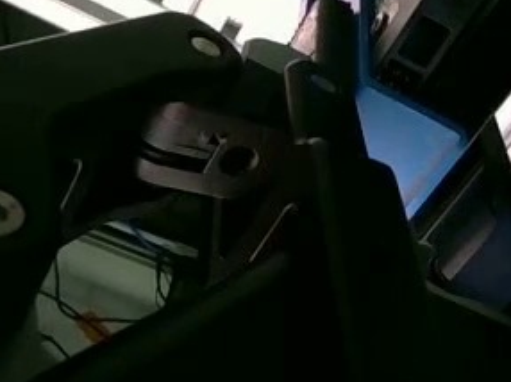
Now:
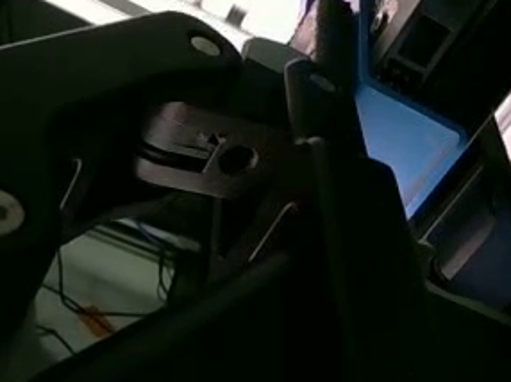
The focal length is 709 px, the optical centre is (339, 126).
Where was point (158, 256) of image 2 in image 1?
[155, 261]
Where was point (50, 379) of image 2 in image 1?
on the gripper
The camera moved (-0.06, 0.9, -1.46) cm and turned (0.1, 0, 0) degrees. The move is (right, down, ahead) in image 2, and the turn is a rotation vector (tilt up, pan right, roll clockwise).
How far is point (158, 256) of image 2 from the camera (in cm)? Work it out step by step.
Match in image 1: (155, 261)
Lens distortion: small
With the camera's turn undone = (155, 261) rotated by (-0.1, 0, 0) degrees = (155, 262)
Disparity in y = 262 - 256 = 6 px, too small to triangulate
Depth by eye: about 134.8 cm
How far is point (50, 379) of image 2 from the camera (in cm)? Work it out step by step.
Match in image 1: it moves with the camera, so can't triangulate
Depth by eye: about 6.1 cm
